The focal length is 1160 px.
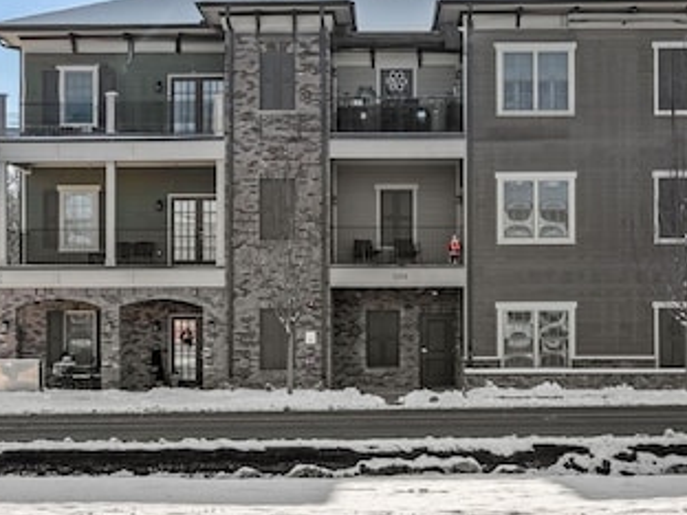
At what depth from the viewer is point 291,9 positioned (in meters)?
32.5

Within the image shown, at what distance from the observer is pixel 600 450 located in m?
15.3

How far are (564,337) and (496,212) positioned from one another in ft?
12.9

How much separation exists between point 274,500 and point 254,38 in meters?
21.9

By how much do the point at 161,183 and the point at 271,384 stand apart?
7374 millimetres

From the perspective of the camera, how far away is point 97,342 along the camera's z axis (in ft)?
112

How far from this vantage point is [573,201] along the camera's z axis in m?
32.1

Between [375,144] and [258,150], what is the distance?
3.26m

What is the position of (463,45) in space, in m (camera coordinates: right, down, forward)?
(3.35, -5.92, 32.79)

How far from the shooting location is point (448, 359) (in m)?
33.6

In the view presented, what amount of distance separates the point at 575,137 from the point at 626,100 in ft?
5.62

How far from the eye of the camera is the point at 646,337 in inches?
1240

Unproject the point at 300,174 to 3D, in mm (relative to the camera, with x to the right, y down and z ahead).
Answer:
(-1191, -2282, 32411)

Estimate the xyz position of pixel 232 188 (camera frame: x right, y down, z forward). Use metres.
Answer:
(-3.09, -1.92, 32.47)

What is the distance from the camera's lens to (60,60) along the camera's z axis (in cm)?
3512

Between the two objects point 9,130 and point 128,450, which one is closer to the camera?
point 128,450

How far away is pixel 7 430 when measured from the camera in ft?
67.7

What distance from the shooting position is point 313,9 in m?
32.5

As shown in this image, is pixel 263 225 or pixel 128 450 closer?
pixel 128 450

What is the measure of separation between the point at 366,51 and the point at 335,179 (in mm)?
3886
